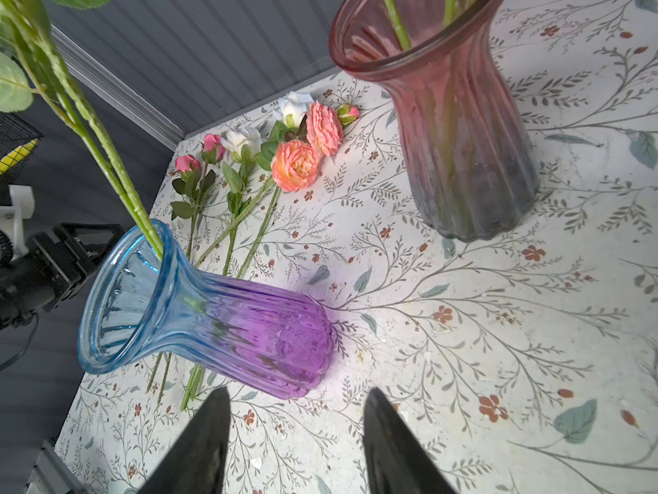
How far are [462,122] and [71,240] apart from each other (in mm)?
407

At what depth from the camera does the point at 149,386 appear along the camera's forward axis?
0.474 metres

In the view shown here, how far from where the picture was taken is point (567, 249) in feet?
0.898

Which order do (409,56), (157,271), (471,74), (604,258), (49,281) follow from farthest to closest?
(49,281), (604,258), (157,271), (471,74), (409,56)

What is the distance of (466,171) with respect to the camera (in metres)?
0.229

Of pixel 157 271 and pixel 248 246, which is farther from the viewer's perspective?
pixel 248 246

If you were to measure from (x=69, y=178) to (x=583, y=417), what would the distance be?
0.893 m

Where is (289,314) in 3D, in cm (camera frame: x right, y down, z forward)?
(-4.0, 5.9, 28.5)

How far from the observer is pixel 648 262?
0.248 meters

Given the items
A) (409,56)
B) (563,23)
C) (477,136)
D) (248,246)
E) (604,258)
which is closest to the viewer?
(409,56)

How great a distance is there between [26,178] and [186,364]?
518 mm

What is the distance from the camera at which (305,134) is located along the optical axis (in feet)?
1.403

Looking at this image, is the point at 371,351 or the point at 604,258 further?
the point at 371,351

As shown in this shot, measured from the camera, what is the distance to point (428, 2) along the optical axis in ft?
0.624

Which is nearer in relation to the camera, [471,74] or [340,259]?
[471,74]

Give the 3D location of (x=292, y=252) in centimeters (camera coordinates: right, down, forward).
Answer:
(-5.5, 0.7, 42.8)

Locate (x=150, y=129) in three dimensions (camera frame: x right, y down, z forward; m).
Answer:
(-0.498, -0.305, 0.773)

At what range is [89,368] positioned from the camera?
17.6cm

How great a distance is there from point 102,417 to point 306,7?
0.755 m

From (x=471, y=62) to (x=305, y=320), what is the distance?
0.759 ft

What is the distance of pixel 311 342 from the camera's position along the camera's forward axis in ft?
0.983

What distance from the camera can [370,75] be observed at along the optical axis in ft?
0.511

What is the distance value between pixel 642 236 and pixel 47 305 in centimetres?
58.1
